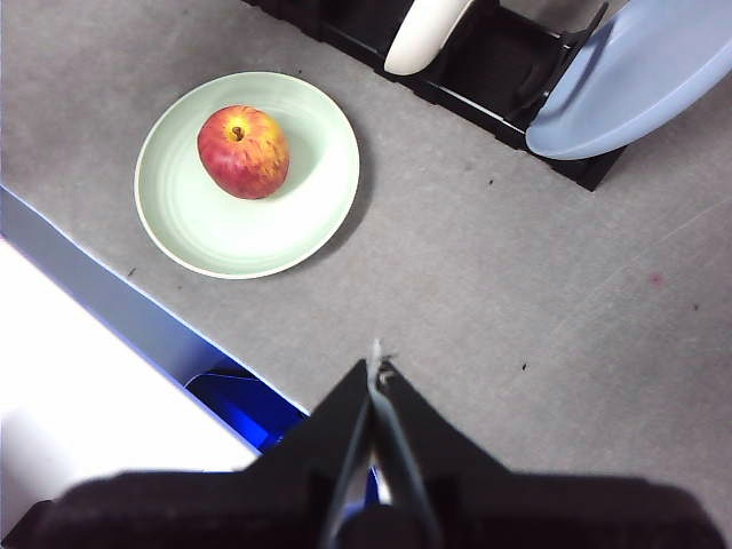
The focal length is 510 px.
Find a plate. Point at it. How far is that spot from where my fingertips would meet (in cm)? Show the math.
Where the fingertips would meet: pixel (374, 372), depth ~ 13.4 cm
Plate: pixel (188, 223), depth ~ 46.2 cm
Forward = object depth - fingertip depth = 46.2 - 13.4 = 32.8 cm
Right of the fingertips ~ -16.7 cm
Down from the fingertips ~ -7.0 cm
Distance = sqrt(forward**2 + right**2 + down**2) = sqrt(32.8**2 + (-16.7)**2 + (-7.0)**2) = 37.5 cm
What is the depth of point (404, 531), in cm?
6.6
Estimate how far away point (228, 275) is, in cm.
43.3
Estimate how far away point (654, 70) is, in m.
0.370
